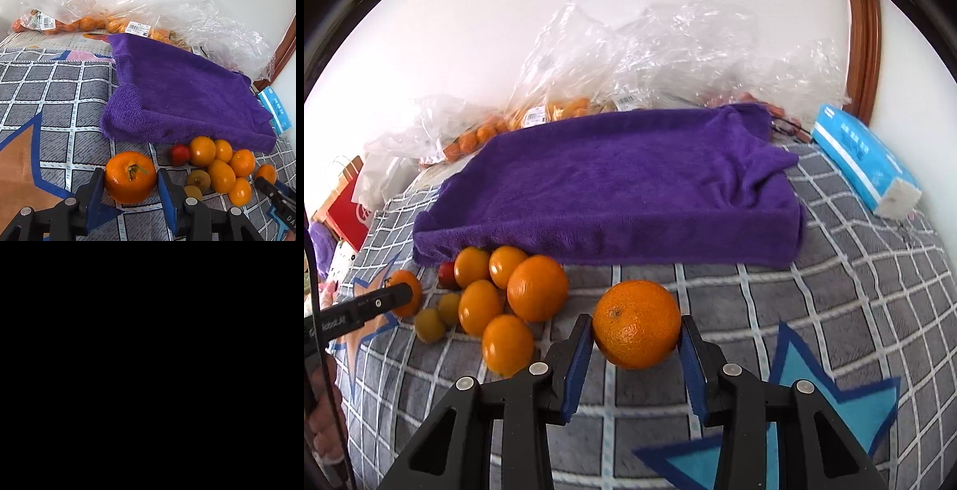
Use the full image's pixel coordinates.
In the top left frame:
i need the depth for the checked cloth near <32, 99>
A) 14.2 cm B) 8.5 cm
A) 14.2 cm
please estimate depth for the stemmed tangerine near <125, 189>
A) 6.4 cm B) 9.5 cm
B) 9.5 cm
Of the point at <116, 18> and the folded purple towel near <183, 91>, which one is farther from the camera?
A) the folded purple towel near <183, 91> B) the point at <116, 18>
B) the point at <116, 18>
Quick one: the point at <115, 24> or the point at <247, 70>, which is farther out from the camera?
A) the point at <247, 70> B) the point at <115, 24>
A) the point at <247, 70>
